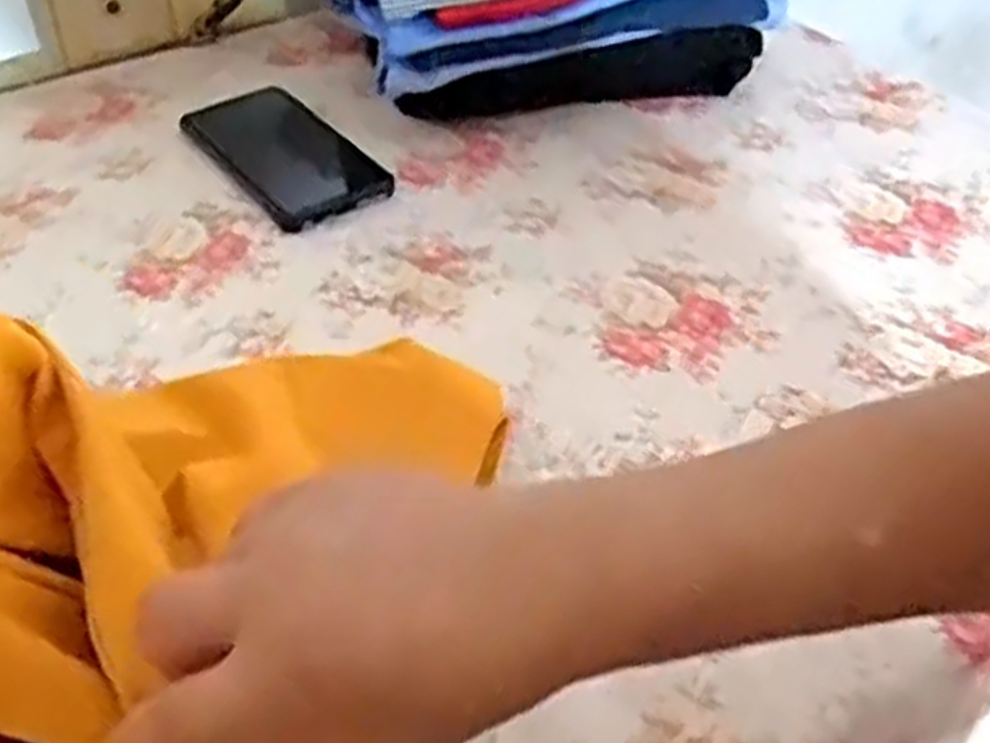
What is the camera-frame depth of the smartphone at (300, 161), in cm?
71.7
